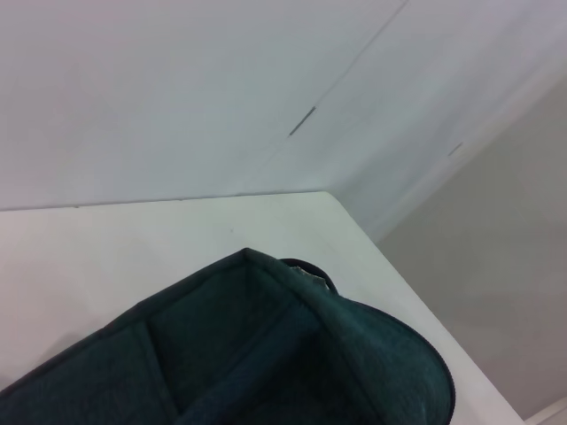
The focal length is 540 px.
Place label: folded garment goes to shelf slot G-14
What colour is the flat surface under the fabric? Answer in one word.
White
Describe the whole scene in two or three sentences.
A dark, greenish cloth item with a visible seam fills the lower part of the view, with a small black curved object partly hidden behind it. It rests on a white tabletop whose edge slants down to the right. Behind and beside the tabletop are plain pale surfaces with a few dark marks.
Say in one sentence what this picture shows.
A piece of dark green fabric lies on a pale flat surface next to a plain light wall.
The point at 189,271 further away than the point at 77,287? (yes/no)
Yes
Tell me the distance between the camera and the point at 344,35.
~489 millimetres
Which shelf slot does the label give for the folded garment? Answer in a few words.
Slot G-14
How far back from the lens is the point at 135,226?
~497 millimetres
